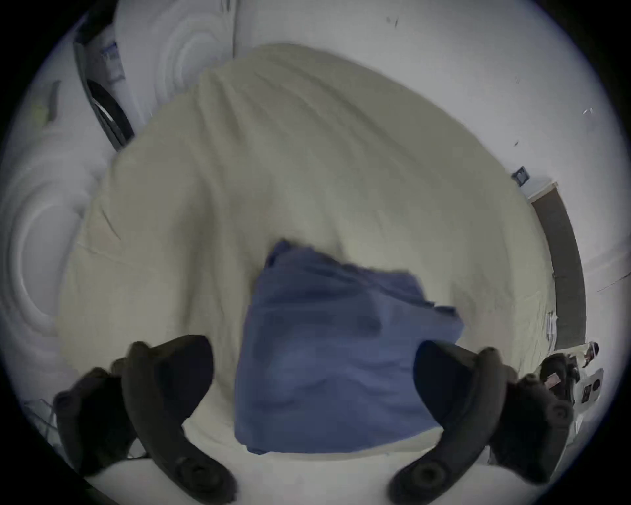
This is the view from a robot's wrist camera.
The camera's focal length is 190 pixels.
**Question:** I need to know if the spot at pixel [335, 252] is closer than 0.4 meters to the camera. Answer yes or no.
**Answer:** Yes

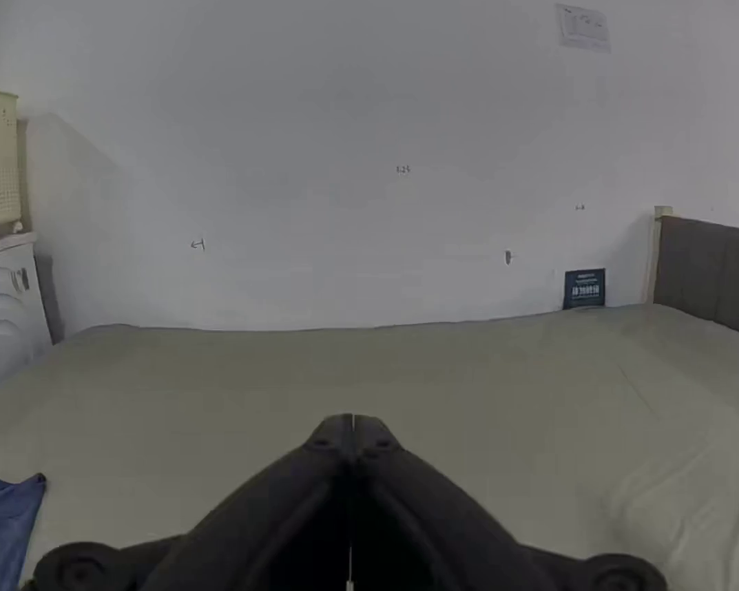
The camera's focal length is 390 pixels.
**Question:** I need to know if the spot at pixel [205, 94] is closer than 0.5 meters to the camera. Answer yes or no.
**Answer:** No

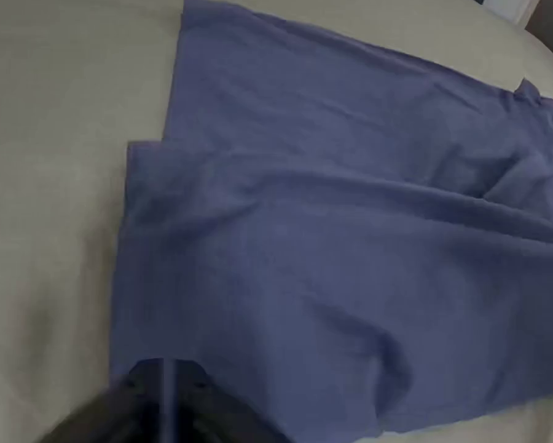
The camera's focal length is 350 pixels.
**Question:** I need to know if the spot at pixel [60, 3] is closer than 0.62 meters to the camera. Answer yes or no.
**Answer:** Yes

